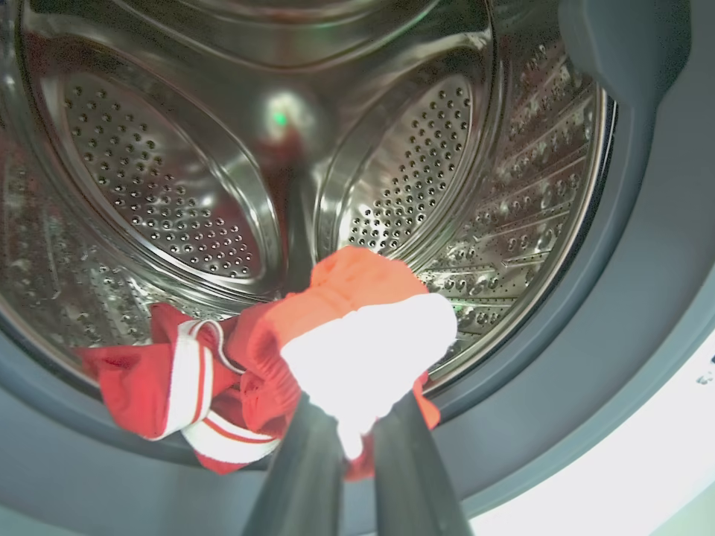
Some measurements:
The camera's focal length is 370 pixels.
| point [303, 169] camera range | 35.1 centimeters |
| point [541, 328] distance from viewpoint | 20.5 centimeters |
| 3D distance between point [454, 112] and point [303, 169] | 15.4 centimeters |
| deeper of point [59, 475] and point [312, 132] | Point [312, 132] |
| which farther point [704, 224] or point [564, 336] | Point [564, 336] |
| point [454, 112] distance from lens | 34.0 centimeters |
